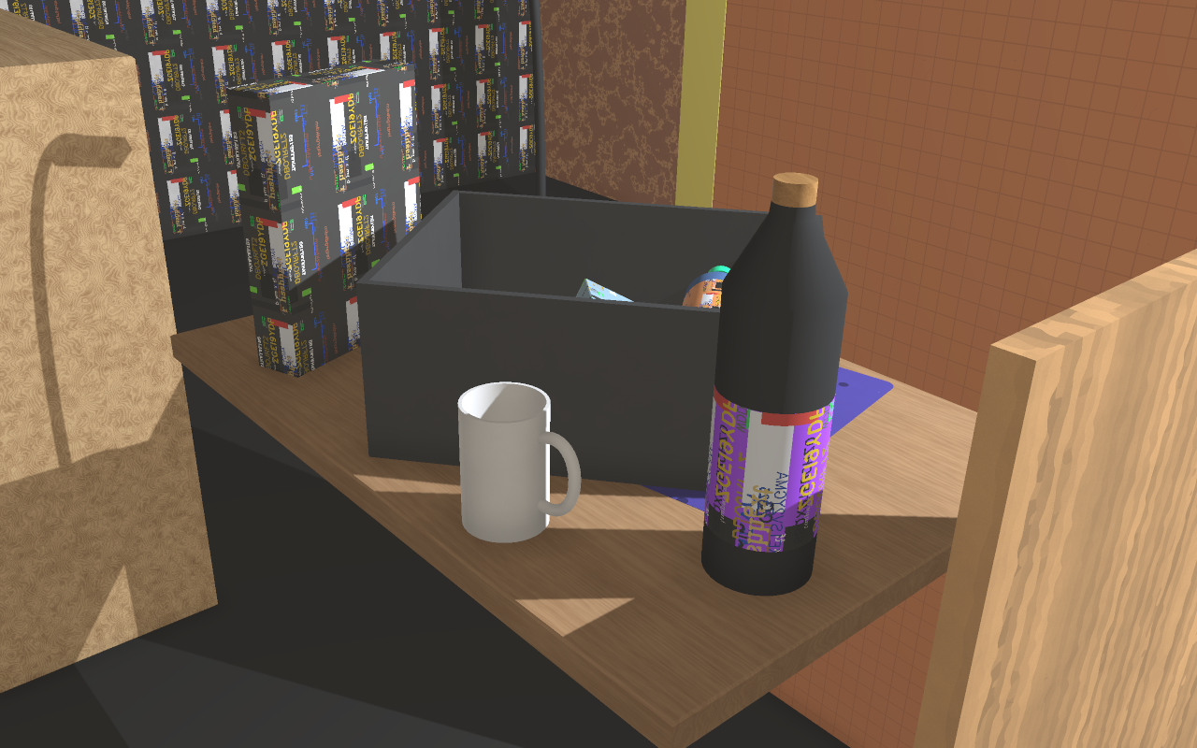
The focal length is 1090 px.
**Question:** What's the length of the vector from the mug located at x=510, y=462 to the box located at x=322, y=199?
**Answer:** 0.425 metres.

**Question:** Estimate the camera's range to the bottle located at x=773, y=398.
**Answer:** 0.757 metres.

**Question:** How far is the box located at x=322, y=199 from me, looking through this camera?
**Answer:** 1.121 metres.

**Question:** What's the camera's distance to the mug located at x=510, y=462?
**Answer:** 0.852 metres.

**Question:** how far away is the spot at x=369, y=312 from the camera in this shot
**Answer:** 0.942 metres.

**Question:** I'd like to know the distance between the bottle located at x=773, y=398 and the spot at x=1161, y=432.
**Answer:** 0.257 metres.

